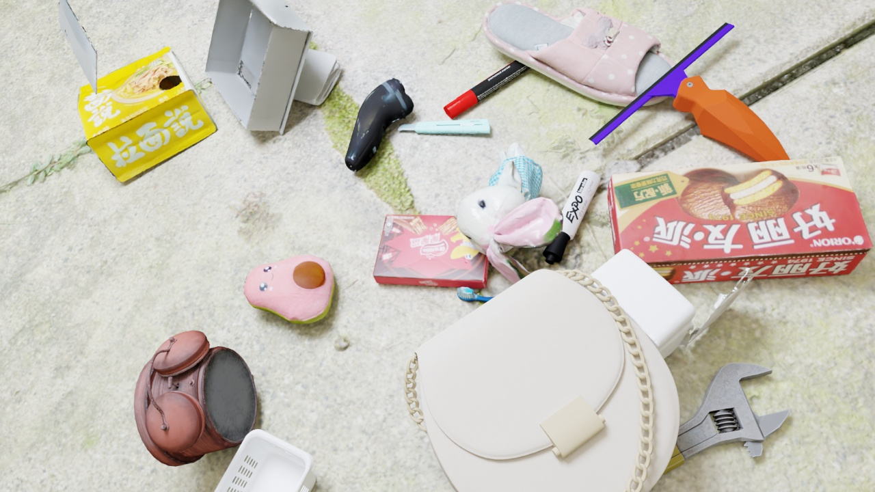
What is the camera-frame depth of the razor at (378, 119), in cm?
83.9
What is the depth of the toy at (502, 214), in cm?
69.9
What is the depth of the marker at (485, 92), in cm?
85.6
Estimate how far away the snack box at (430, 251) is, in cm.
74.5
